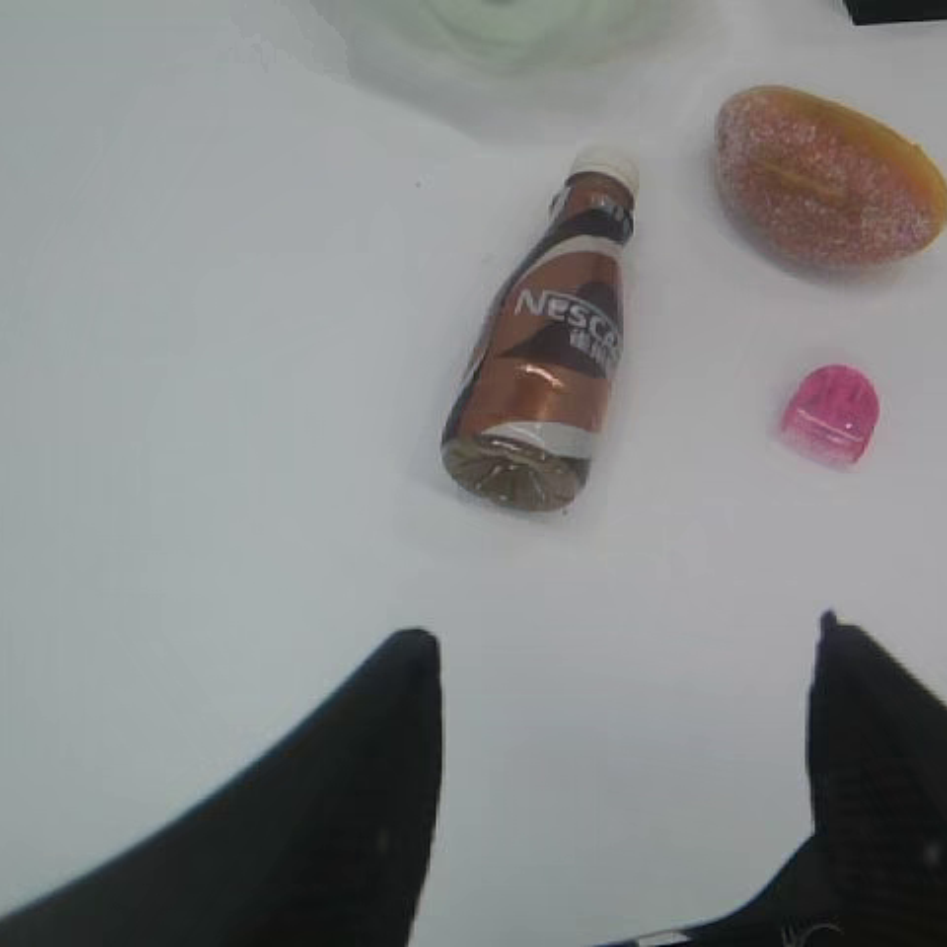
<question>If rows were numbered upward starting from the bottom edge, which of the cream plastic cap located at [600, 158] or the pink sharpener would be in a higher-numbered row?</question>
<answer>the cream plastic cap</answer>
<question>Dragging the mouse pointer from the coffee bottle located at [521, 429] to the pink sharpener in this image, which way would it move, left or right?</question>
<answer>right</answer>
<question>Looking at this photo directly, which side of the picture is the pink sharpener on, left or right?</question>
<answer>right</answer>
